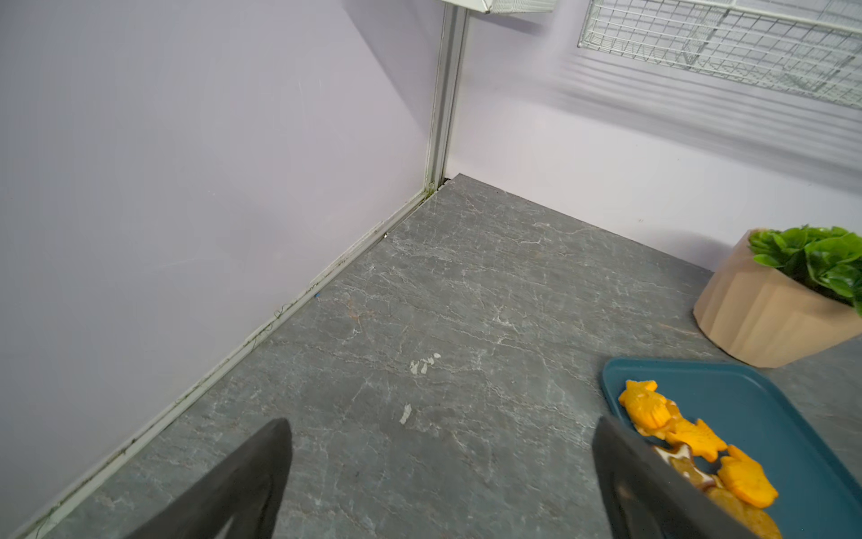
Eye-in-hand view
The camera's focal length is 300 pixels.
you're the gripper. is the potted plant less than 100 cm from your fingertips? (yes/no)
Answer:
yes
Quick one: lateral offset from the jaws to the teal tray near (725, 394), in centimeters?
Answer:
33.2 right
In gripper-forward terms, how far away is the teal tray from the tips, in centimeters? Leave out the unit.
Answer:
18.3
